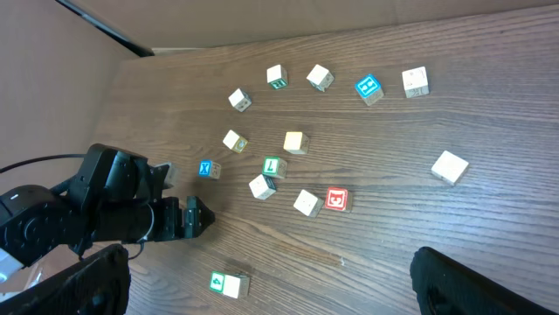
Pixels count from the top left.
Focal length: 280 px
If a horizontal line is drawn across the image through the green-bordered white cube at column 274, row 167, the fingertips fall below it.
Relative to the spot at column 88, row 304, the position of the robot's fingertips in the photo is higher.
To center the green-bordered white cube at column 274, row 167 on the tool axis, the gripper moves 0.2 inches left and 5.6 inches down.
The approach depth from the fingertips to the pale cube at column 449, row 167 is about 9.4 inches.
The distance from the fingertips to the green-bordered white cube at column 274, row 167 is 15.0 inches.
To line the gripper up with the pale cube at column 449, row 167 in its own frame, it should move 8.3 inches right and 3.3 inches down.
